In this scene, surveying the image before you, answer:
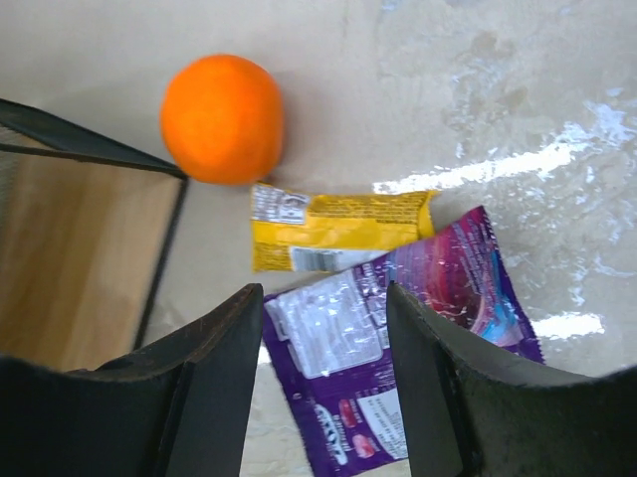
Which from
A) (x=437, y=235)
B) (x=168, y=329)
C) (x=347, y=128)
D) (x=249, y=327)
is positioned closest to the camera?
(x=249, y=327)

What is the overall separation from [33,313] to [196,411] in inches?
13.14

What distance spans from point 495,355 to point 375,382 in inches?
6.41

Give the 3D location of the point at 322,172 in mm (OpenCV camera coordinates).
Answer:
(-2, -48, 262)

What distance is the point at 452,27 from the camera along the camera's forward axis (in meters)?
0.234

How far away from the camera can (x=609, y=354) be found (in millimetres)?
224

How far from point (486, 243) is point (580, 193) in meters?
0.069

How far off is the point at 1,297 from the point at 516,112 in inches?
16.68

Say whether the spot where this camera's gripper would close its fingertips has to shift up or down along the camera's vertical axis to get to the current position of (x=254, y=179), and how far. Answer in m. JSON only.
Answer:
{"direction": "up", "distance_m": 0.058}

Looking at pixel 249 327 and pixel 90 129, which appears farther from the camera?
pixel 90 129

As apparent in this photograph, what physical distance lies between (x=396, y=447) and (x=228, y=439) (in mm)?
173

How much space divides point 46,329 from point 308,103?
28.1 centimetres

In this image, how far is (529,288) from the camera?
0.766 feet

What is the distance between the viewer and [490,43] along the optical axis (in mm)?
229

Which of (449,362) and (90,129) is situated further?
(90,129)

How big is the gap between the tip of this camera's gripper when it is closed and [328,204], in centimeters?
10.0

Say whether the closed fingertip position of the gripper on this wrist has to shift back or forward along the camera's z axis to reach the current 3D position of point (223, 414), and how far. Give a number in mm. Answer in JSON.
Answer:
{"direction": "back", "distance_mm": 56}

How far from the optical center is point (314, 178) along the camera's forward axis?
0.867 feet

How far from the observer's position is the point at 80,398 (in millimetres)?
45

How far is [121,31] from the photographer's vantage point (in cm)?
29.6

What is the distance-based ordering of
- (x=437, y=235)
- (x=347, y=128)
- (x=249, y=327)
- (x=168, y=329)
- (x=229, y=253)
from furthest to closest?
(x=168, y=329), (x=229, y=253), (x=347, y=128), (x=437, y=235), (x=249, y=327)

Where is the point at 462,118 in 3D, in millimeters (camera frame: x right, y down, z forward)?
(82, -76, 236)

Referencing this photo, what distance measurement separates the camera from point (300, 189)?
10.53 inches

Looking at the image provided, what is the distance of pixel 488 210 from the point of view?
23.6 cm

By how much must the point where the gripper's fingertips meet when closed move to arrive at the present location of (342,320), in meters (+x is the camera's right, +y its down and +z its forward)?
(0.011, 0.028, 0.090)

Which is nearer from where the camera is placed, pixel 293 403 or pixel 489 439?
pixel 489 439

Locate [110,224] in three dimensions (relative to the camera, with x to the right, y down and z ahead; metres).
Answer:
(-0.163, -0.016, 0.295)
